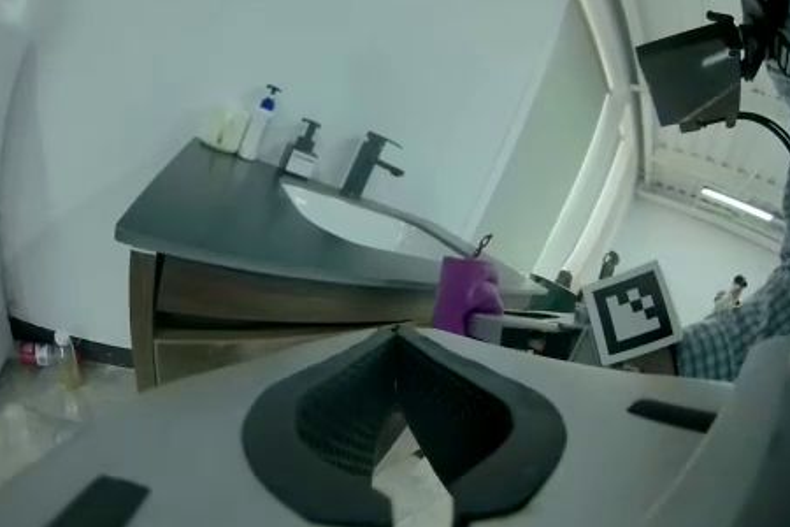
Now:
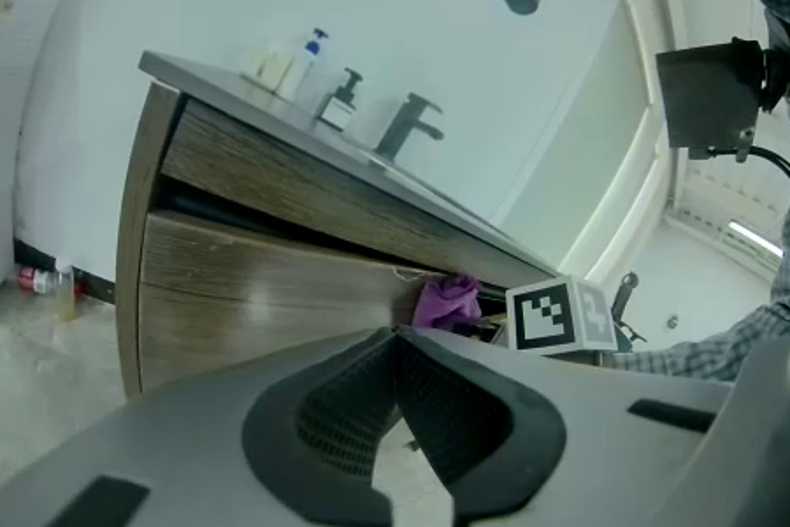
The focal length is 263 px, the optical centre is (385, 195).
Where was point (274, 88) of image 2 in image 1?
[235, 150]
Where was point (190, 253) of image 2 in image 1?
[196, 360]
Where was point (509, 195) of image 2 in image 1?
[480, 203]
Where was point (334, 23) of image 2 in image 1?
[286, 75]
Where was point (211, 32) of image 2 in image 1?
[167, 101]
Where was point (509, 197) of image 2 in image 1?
[480, 205]
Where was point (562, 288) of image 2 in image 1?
moved
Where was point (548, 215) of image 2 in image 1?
[521, 213]
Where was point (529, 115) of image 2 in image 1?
[488, 126]
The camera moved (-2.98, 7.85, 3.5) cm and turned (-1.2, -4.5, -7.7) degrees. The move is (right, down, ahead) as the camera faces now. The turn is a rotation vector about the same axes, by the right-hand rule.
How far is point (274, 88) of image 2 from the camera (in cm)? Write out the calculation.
In image 1: (235, 150)
Lens distortion: too large to triangulate
Depth by eye ≈ 52.3 cm
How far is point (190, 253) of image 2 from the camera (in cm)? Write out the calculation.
In image 1: (196, 360)
Lens distortion: too large to triangulate
Depth by eye ≈ 16.8 cm
